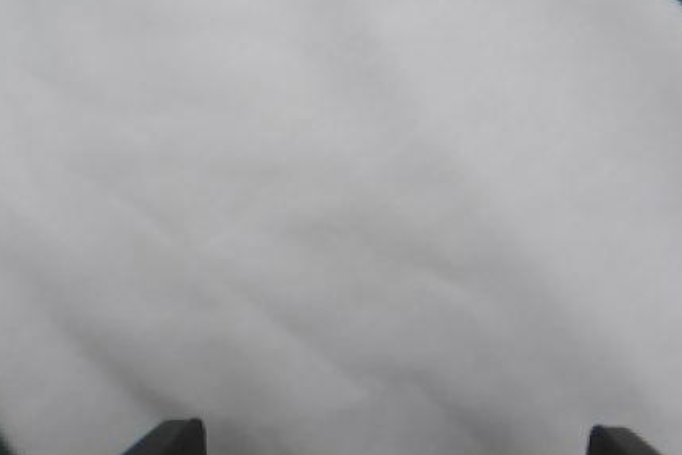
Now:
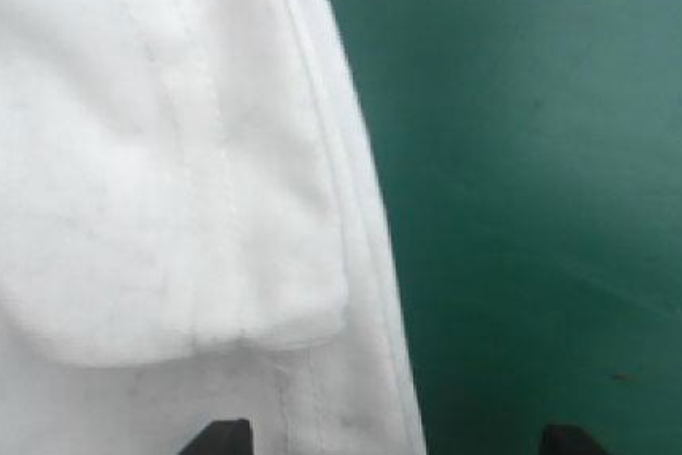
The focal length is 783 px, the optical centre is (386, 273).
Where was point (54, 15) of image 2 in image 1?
out of view
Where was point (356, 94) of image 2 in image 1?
out of view
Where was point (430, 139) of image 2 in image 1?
out of view
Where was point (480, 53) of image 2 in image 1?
out of view
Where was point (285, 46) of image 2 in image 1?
out of view
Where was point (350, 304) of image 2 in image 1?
out of view
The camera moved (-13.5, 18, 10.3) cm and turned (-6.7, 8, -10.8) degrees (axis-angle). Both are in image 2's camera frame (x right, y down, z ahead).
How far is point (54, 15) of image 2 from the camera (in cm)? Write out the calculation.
Match in image 1: out of view, so can't triangulate
Depth ≈ 11.2 cm
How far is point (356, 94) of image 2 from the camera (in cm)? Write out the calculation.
Match in image 1: out of view, so can't triangulate
Depth ≈ 12.1 cm
